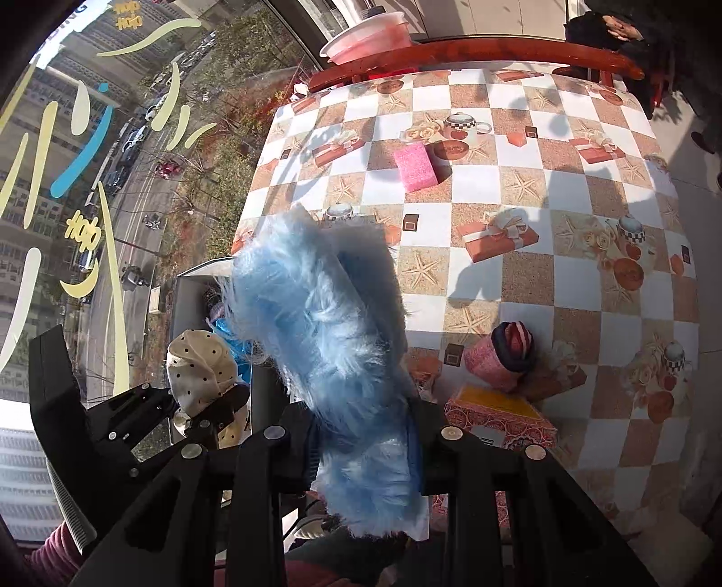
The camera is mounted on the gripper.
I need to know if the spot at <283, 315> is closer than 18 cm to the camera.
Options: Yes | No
Yes
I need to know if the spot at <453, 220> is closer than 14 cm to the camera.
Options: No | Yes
No
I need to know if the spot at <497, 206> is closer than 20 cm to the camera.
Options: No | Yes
No
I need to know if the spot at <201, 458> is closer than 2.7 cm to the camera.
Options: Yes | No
No
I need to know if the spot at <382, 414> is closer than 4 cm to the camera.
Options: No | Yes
No
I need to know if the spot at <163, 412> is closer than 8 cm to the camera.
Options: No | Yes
No
